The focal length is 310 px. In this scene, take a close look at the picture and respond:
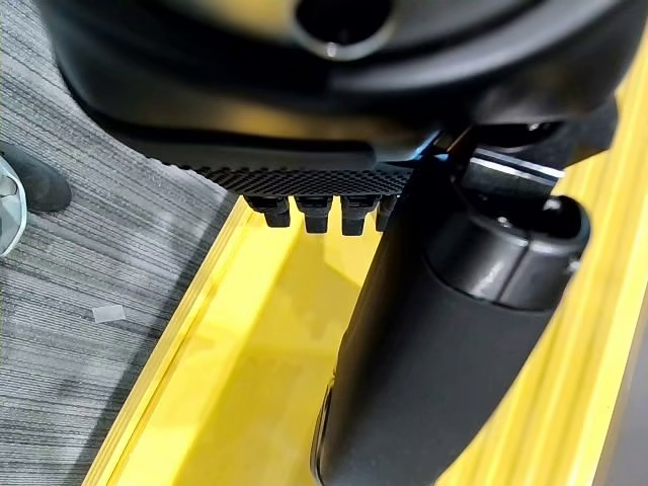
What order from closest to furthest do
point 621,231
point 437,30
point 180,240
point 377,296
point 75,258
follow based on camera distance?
point 437,30 < point 377,296 < point 621,231 < point 75,258 < point 180,240

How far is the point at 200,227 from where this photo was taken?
59.4cm

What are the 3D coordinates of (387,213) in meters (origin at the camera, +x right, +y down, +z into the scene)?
(0.023, -0.019, 0.146)

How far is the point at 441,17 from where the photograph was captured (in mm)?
39

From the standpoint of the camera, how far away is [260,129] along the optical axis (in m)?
0.056

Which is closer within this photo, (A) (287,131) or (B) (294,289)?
(A) (287,131)

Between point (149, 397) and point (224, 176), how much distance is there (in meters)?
0.418

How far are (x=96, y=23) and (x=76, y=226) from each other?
57.5cm

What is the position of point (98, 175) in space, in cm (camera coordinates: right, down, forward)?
(-38.2, -12.3, 48.5)

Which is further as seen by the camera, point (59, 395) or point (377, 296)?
point (59, 395)

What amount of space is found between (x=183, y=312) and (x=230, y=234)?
124mm

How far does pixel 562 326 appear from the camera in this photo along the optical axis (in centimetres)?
16.3

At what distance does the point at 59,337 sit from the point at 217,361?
0.273 metres

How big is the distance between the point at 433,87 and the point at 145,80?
44 mm

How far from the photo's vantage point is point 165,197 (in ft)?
1.806

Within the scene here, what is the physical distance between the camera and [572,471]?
139mm

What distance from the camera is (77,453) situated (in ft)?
1.622

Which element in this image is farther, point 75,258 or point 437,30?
point 75,258

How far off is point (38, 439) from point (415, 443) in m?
0.668

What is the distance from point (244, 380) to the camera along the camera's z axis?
0.448 m

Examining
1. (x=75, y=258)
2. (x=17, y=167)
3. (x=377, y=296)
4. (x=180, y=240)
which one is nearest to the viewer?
(x=377, y=296)

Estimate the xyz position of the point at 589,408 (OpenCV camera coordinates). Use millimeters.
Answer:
(120, 74, 144)

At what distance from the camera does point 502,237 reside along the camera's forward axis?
2.15 inches
